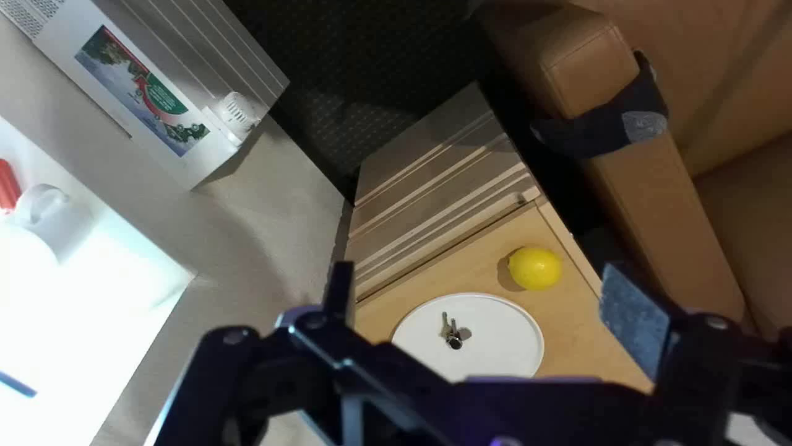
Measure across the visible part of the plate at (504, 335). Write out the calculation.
Real size ≈ 25.6 cm
Edges: (391, 339), (541, 332)
Apparent size = sqrt((541 - 391)^2 + (339 - 332)^2) = 150 px
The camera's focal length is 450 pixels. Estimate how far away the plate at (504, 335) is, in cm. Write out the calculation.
Depth = focal length * real size / apparent size = 450 * 25.6 / 150 = 76.8 cm
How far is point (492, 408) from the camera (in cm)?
7.9
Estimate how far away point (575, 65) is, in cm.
61.3
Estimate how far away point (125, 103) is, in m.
0.734
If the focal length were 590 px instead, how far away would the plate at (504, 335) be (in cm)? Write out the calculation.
Depth = focal length * real size / apparent size = 590 * 25.6 / 150 = 100.7 cm
